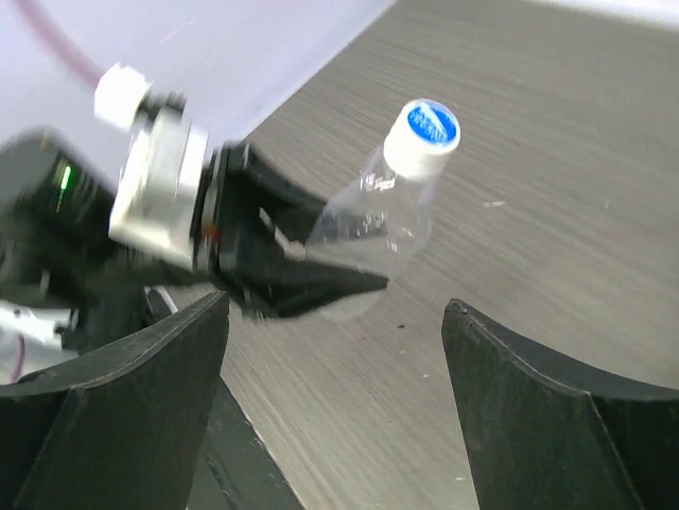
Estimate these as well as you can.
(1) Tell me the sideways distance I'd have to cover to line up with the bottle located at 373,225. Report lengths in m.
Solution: 0.020 meters to the right, more or less.
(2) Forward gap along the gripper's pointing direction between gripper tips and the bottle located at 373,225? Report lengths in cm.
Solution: About 7.1 centimeters along the axis.
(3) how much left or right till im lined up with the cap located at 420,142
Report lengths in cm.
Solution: Estimate: 3.7 centimeters to the right.
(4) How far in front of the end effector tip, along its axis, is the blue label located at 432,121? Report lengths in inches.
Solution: Roughly 3.2 inches ahead of the tips.
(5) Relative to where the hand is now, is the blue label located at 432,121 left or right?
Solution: For the blue label located at 432,121, it's right.
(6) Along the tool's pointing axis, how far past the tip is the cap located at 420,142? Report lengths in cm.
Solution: About 7.1 centimeters.
